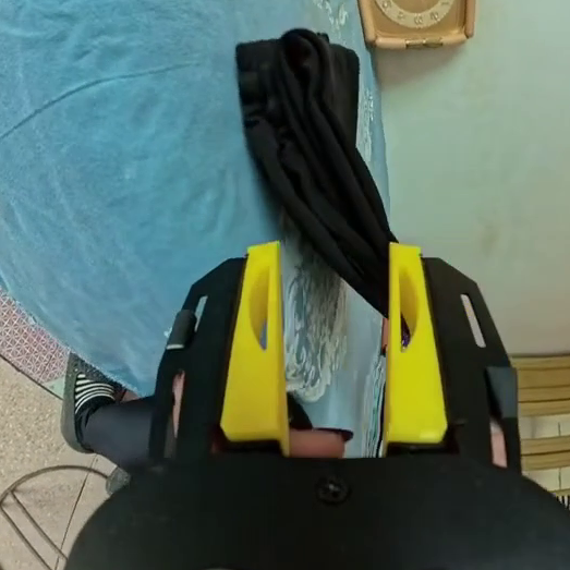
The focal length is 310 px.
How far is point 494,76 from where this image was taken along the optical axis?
576mm

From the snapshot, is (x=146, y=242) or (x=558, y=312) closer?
(x=146, y=242)

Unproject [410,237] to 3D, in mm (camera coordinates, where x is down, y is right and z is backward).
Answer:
(-182, 480, -1103)

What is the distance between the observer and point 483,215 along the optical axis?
3.010ft

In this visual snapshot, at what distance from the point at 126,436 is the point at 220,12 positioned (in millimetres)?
422

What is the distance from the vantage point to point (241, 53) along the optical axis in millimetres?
153

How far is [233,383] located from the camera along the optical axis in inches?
3.03

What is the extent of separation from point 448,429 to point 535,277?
4.595 ft

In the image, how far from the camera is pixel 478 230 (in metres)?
0.968

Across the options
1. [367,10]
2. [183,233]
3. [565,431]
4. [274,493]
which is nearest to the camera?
[274,493]

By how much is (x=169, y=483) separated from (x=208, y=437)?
0.050 ft

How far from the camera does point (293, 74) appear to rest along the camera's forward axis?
15.7 cm

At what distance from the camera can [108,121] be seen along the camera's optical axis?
0.102 metres

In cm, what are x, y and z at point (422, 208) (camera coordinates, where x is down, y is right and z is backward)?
(-26.9, 48.4, -99.1)

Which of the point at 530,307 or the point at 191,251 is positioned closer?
the point at 191,251

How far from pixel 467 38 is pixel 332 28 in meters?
0.471

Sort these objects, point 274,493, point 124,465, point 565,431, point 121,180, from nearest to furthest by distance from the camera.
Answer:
1. point 274,493
2. point 121,180
3. point 124,465
4. point 565,431

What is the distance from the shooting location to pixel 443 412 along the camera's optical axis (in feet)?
0.206

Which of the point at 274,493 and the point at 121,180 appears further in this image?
the point at 121,180

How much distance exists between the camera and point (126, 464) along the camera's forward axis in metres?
0.323

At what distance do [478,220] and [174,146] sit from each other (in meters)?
1.112

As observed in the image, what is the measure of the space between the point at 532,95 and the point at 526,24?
208mm

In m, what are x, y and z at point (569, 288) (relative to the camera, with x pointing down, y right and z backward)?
(0.047, 1.251, -0.981)
